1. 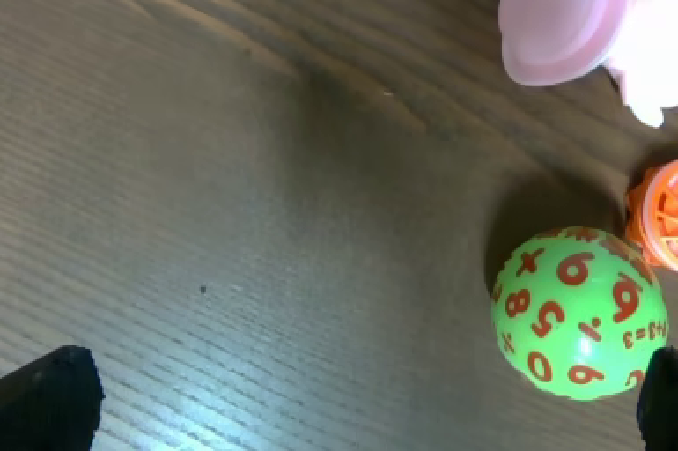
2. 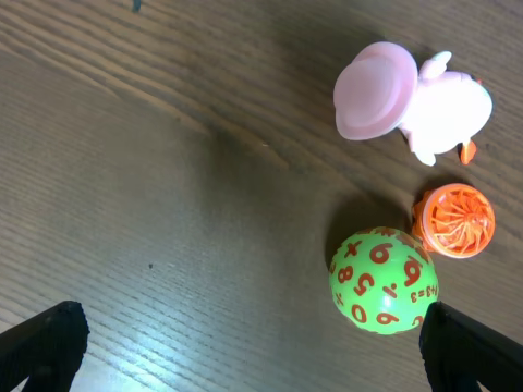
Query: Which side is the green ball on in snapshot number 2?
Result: Right.
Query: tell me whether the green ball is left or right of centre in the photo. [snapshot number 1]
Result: Right.
